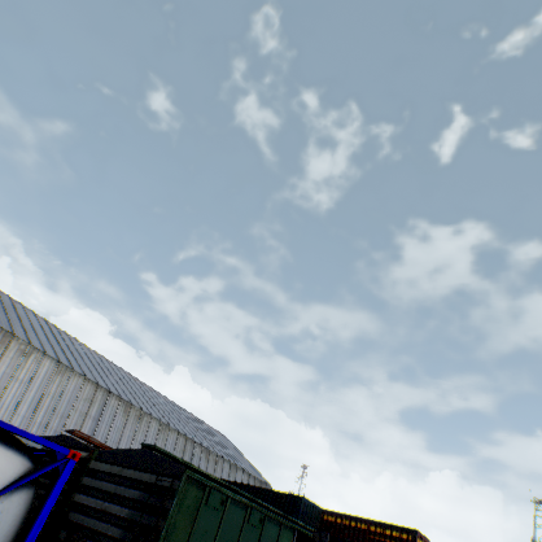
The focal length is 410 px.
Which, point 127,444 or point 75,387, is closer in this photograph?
point 75,387

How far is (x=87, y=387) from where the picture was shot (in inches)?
1479

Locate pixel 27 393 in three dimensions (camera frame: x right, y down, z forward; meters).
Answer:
(-18.86, 9.54, 32.93)

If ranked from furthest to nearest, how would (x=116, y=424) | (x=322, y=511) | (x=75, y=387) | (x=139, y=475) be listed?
(x=116, y=424), (x=75, y=387), (x=322, y=511), (x=139, y=475)

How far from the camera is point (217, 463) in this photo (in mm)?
49510

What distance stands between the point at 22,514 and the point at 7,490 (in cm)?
61

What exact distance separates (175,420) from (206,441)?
5816mm

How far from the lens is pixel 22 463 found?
271 inches

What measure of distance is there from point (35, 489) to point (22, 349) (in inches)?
1218

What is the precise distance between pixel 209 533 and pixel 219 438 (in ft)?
182

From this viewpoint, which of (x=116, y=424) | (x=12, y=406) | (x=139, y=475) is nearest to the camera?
(x=139, y=475)

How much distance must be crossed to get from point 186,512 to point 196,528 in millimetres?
512

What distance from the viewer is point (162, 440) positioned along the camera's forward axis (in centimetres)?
4331

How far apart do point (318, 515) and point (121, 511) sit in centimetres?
1882

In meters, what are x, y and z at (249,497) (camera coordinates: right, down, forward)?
(-0.62, 6.85, 12.57)

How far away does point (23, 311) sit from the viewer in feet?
139

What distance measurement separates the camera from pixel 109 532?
348 inches

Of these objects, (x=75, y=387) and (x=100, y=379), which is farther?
(x=100, y=379)

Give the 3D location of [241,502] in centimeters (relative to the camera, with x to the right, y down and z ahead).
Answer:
(-70, 567, 1018)

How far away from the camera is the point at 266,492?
2450 cm

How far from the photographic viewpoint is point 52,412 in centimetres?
3416

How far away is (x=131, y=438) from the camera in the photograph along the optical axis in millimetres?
40037
